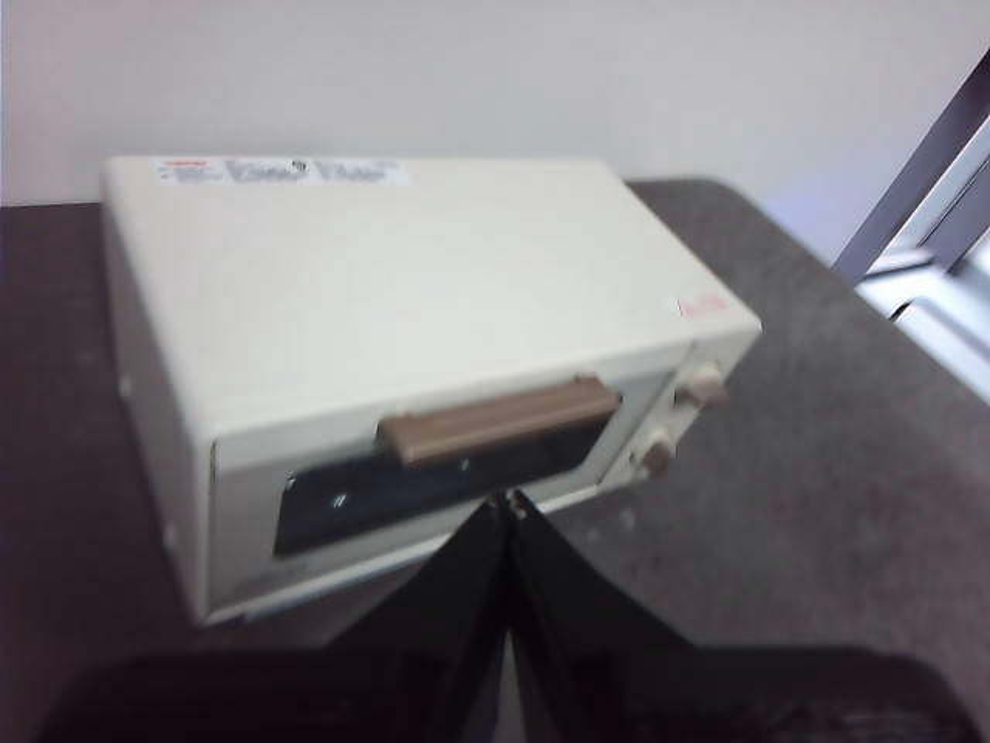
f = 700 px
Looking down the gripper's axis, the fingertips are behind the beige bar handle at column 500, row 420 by 22 cm.
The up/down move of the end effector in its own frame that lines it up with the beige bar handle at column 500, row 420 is 8 cm down.
